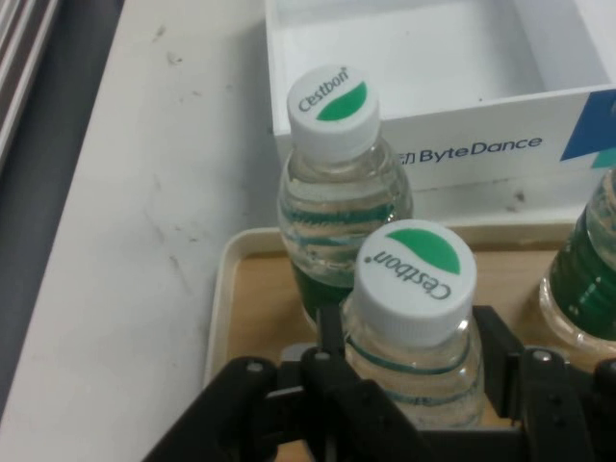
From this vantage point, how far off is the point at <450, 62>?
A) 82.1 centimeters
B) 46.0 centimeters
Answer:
B
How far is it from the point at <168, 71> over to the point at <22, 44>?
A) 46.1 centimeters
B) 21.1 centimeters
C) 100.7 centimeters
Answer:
B
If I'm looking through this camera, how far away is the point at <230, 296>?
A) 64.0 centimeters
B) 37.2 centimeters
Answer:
B
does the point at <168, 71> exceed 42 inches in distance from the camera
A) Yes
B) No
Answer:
B
